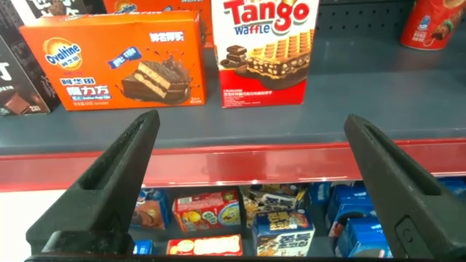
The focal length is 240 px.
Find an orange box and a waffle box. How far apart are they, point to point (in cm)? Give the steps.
Orange box: pixel (116, 62), depth ≈ 25.3 cm
Waffle box: pixel (266, 50), depth ≈ 24.0 cm
Gap across the image ≈ 15.7 cm
Depth gap = 25.3 − 24.0 = 1.3 cm
Straight-line distance = √(gap across the image² + depth gap²) = √(15.7² + 1.3²) = 15.8 cm
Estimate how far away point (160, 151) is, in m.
0.240
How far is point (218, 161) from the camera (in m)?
0.241
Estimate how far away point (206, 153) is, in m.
0.238
